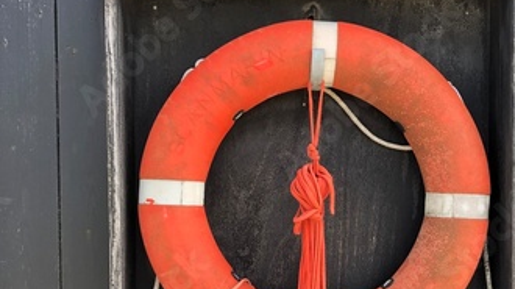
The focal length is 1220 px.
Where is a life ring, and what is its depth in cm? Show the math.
Pixel: (267, 80)
Edges: (142, 177), (489, 202)
Size in the image = sqrt((489 - 142)^2 + (202 - 177)^2) = 348 px
Real size: about 72.1 cm
Distance from the camera = focal length * real size / size in the image = 1220 * 72.1 / 348 = 252.8 cm
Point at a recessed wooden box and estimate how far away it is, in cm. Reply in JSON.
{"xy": [273, 149], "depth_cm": 267.5}
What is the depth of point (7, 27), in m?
2.803
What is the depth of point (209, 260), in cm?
253.5
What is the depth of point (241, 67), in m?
2.497
